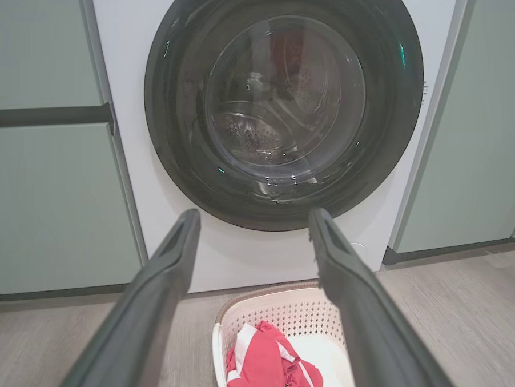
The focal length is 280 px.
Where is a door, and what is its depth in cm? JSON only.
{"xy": [284, 109], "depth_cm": 54.8}
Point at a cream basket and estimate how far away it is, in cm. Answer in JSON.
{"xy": [265, 323], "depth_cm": 58.7}
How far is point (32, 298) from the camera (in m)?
0.659
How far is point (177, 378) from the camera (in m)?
0.558
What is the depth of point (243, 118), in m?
0.543
